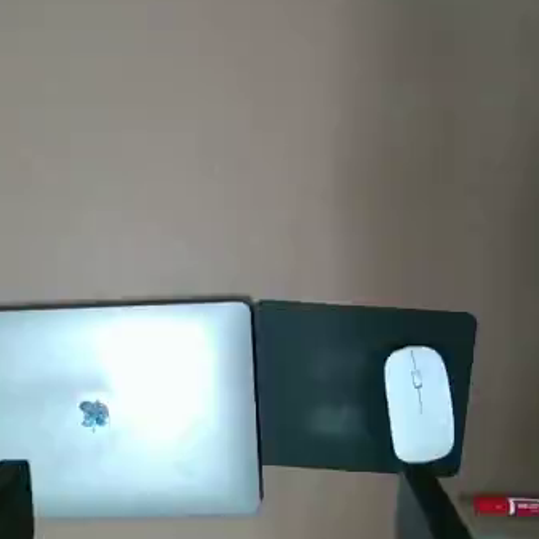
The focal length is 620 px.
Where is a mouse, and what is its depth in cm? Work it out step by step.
Position in the image: (421, 419)
Edges: (411, 345), (427, 461)
Size in the image = sqrt((427 - 411)^2 + (461 - 345)^2) = 117 px
Actual size ≈ 11.1 cm
Distance from the camera = focal length * actual size / size in the image = 620 * 11.1 / 117 = 58.8 cm
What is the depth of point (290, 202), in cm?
56.8
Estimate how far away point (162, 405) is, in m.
0.59
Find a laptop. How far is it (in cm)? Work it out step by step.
Position in the image: (127, 403)
Edges: (92, 306), (100, 517)
Size in the image = sqrt((100 - 92)^2 + (517 - 306)^2) = 211 px
Actual size ≈ 21.3 cm
Distance from the camera = focal length * actual size / size in the image = 620 * 21.3 / 211 = 62.6 cm
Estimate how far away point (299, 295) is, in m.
0.58
